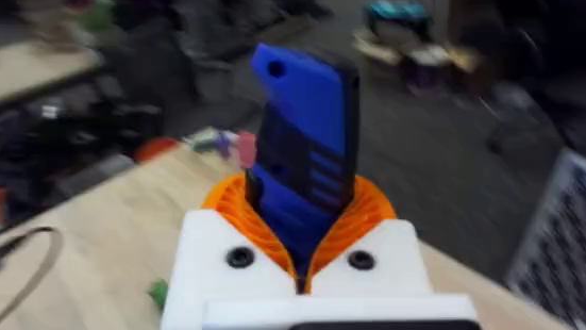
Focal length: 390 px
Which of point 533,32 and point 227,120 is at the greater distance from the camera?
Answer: point 533,32
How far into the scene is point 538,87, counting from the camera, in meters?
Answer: 2.3 metres
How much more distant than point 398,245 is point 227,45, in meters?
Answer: 4.3 metres
